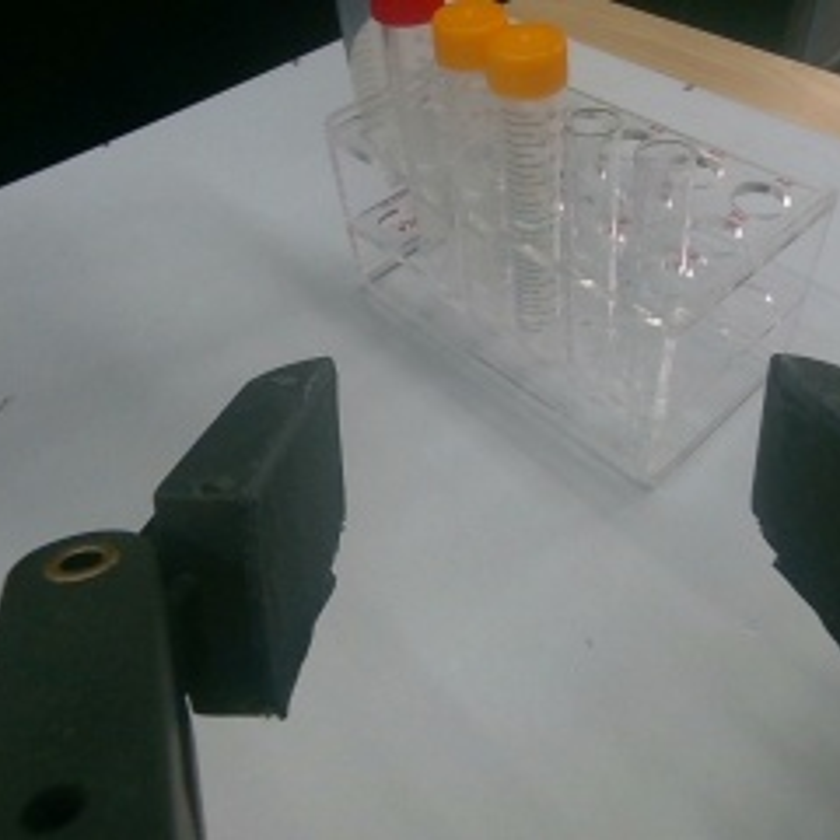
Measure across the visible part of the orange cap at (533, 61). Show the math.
Real size ~ 1.9 cm
Edge pixels: (488, 61), (565, 61)
Apparent size = 565 - 488 = 77 px
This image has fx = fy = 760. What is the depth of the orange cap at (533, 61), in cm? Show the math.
Depth = focal length * real size / apparent size = 760 * 1.9 / 77 = 18.8 cm
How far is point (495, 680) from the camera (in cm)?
20.9
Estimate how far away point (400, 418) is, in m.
0.273
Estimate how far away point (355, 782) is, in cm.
19.4
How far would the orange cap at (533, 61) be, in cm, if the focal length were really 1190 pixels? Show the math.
Depth = focal length * real size / apparent size = 1190 * 1.9 / 77 = 29.4 cm
